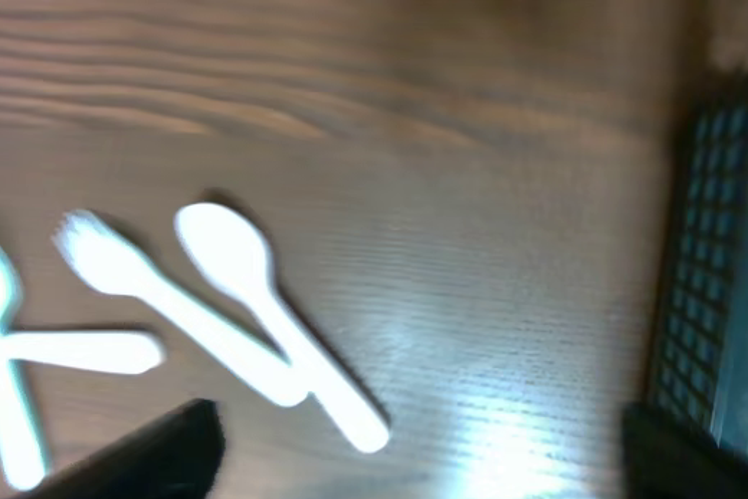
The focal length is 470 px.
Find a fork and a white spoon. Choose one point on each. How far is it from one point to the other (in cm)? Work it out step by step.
Fork: pixel (110, 263), depth ~ 25.3 cm
White spoon: pixel (227, 249), depth ~ 24.5 cm
Gap in the image plane ~ 6.9 cm
Depth gap = 25.3 - 24.5 = 0.8 cm
Distance = sqrt(gap in the image plane**2 + depth gap**2) = sqrt(6.9**2 + 0.8**2) = 6.9 cm
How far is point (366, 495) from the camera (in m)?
0.269
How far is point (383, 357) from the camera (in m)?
0.252
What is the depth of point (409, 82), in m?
0.227
